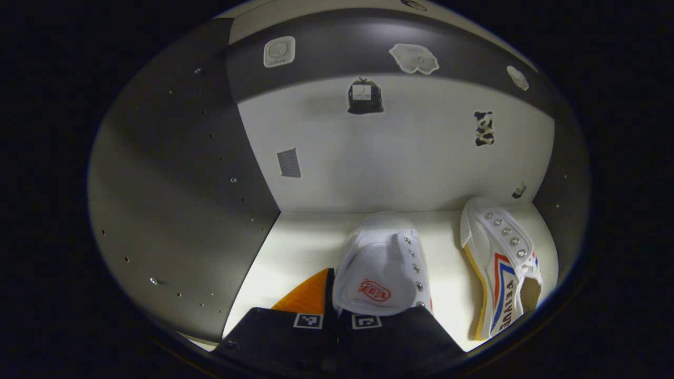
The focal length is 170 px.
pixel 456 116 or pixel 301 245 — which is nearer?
pixel 456 116

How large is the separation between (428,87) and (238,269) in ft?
0.994

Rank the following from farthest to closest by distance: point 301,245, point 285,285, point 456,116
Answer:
point 301,245
point 285,285
point 456,116

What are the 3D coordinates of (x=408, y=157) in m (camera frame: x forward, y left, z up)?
(0.167, -0.078, 0.041)

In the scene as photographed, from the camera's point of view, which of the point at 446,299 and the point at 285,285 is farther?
the point at 285,285

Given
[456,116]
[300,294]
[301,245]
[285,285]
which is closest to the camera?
[300,294]

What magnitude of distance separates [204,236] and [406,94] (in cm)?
24.9

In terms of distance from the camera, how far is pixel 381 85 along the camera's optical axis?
0.124 metres

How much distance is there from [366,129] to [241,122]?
0.153m

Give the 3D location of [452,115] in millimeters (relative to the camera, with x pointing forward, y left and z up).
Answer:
(122, -116, 86)

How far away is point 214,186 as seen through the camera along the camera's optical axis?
14.2cm

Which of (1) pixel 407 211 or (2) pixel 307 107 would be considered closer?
(2) pixel 307 107

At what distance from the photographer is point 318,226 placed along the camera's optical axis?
0.758 ft

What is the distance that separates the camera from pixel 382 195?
209mm

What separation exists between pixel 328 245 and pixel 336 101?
18.7cm

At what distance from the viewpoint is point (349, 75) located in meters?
0.123

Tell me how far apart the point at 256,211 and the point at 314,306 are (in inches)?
6.60

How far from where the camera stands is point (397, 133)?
153 mm

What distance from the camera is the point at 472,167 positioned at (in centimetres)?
15.0

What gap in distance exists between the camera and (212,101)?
0.390 ft

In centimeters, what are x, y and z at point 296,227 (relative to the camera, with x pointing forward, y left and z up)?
(23.5, 5.7, -6.1)

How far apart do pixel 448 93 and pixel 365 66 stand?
86 millimetres

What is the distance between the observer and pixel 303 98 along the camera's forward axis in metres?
0.147
